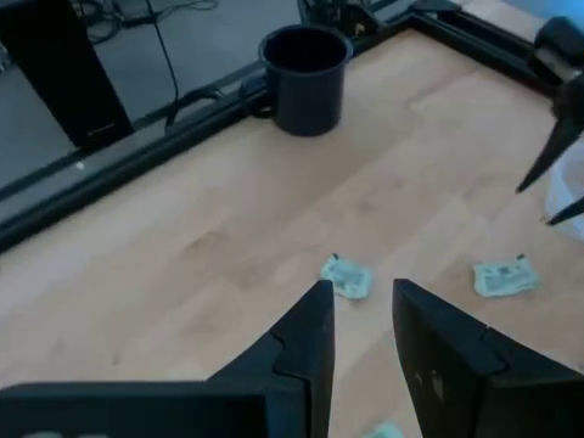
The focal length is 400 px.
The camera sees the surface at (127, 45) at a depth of 2.3 m.
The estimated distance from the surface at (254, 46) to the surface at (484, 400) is 2.4 m.
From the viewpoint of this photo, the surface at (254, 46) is 2.2 m away.
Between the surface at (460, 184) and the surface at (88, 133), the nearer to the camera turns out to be the surface at (460, 184).
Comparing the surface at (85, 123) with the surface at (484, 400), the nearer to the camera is the surface at (484, 400).
